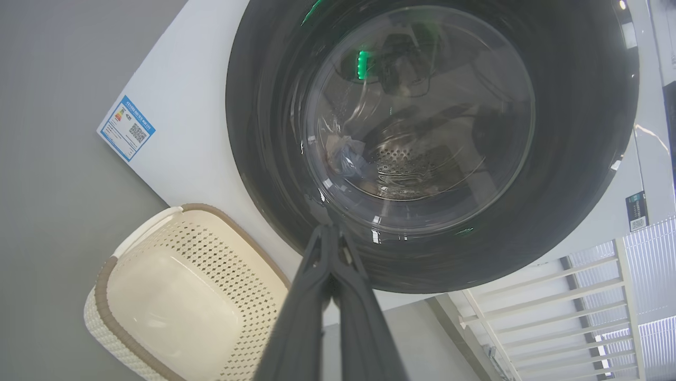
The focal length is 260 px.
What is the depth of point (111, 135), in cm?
46.9
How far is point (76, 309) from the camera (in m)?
0.34
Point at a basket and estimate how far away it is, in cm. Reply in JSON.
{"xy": [186, 297], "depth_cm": 48.6}
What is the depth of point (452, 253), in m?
0.40
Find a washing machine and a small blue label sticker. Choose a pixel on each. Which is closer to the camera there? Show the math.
Washing machine: pixel (447, 123), depth ~ 36.5 cm
Small blue label sticker: pixel (128, 130), depth ~ 45.9 cm
Comparison: 36.5 < 45.9
Answer: washing machine
